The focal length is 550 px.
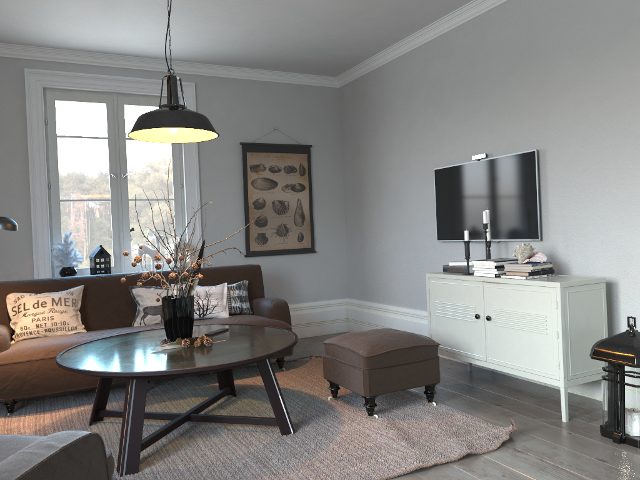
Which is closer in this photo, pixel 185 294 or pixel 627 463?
pixel 627 463

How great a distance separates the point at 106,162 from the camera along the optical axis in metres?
4.98

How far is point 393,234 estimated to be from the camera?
524 centimetres

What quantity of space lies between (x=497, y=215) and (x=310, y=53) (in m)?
2.34

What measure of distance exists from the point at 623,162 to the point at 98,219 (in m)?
4.12

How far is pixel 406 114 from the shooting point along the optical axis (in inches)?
196

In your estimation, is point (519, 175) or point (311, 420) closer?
point (311, 420)

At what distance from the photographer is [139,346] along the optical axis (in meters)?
3.12

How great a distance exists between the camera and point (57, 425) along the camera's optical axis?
3.27 metres

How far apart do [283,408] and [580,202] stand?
219 cm

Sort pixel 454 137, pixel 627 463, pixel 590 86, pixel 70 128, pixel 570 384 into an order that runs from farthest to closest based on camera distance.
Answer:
pixel 70 128, pixel 454 137, pixel 590 86, pixel 570 384, pixel 627 463

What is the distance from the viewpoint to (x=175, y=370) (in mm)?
2501

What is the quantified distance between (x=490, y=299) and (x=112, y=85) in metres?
3.71

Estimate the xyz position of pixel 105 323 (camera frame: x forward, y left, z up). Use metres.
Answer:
(4.29, 1.66, -0.67)

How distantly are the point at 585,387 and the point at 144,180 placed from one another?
156 inches

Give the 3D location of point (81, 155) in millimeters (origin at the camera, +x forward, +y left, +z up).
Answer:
(4886, 2102, 715)

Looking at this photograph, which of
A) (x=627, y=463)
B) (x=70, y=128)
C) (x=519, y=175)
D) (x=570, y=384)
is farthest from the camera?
(x=70, y=128)

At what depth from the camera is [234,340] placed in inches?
124

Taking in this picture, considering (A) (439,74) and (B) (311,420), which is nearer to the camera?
(B) (311,420)

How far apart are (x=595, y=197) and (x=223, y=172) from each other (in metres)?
3.36

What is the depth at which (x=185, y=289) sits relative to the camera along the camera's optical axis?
312 centimetres

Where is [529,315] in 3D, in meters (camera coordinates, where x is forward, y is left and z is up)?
(3.18, -1.20, -0.45)

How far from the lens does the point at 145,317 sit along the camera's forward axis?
13.9 ft
